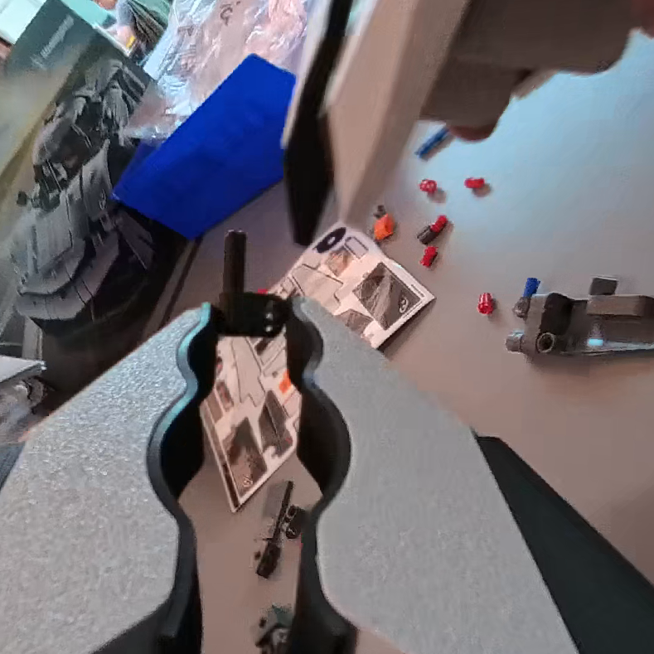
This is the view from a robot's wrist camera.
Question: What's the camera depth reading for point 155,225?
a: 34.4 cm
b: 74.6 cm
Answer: b

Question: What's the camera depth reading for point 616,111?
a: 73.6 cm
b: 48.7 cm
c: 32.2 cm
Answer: c

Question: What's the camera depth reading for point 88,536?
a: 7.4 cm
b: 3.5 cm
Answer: a

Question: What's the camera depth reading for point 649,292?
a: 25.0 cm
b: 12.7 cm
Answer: a

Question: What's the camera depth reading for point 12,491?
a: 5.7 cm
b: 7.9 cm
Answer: b

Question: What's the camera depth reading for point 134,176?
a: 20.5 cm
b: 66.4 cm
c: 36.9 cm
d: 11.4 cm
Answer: b

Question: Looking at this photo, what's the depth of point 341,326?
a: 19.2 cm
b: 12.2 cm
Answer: b

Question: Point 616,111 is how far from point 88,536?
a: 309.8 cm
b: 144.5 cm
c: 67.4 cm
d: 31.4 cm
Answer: d

